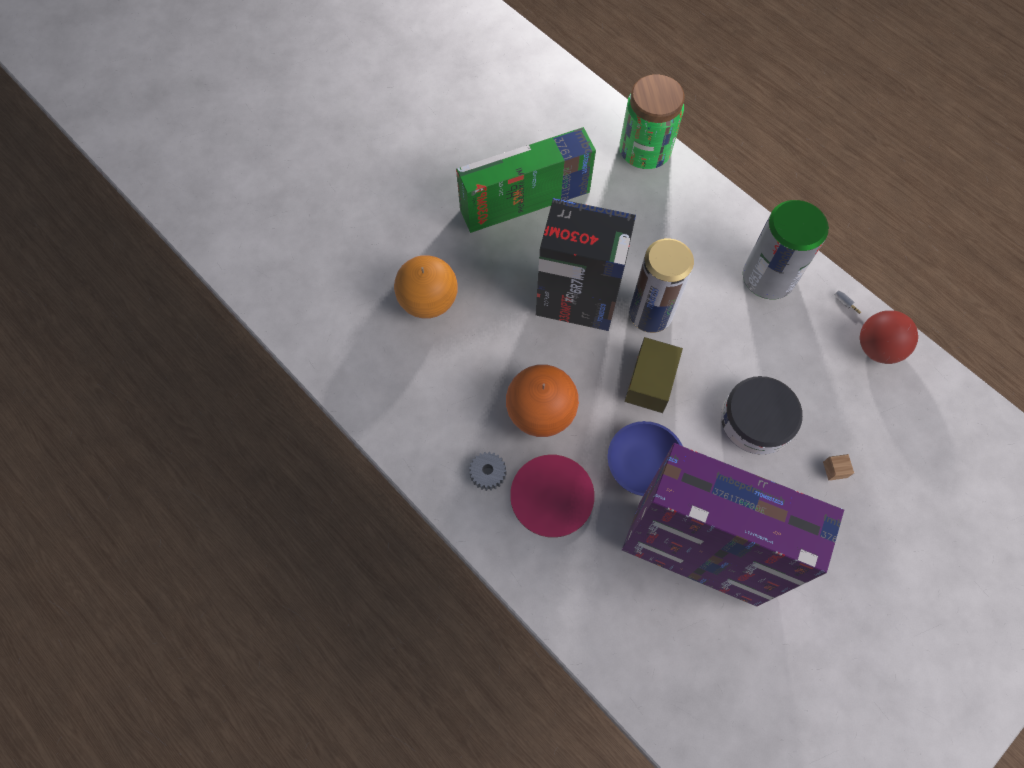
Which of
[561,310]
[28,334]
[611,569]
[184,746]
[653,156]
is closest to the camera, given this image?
[611,569]

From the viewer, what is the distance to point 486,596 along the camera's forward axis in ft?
5.24

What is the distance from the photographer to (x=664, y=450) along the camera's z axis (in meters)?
0.95

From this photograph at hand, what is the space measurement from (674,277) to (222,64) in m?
0.72

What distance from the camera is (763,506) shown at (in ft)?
2.34

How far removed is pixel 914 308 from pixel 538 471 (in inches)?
49.39

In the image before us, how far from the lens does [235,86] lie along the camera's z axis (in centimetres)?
115.2

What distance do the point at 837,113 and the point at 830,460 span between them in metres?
1.39

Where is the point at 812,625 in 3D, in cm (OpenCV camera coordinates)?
(31.6, 25.4, 88.5)

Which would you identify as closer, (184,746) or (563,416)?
(563,416)

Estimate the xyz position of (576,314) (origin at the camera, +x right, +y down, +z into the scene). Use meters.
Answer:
(0.076, -0.082, 0.993)

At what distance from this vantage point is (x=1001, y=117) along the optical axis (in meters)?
2.02

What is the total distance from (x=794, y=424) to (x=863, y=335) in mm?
144

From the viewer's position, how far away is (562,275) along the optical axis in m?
0.92

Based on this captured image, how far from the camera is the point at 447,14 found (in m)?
1.20

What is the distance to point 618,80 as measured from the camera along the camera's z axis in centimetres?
206.5
